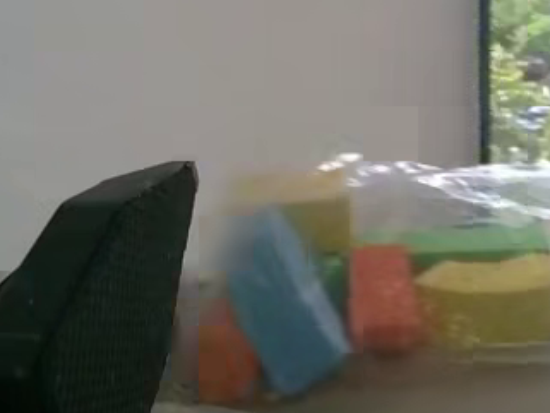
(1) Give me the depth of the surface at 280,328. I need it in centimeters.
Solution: 44.8 centimeters
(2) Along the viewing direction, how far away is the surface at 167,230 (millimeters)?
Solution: 93 millimeters
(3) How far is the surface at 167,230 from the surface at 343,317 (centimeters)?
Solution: 38.6 centimeters
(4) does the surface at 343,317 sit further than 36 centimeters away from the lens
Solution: yes
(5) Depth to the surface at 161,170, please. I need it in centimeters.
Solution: 10.2 centimeters
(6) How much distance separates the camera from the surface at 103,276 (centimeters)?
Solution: 7.3 centimeters
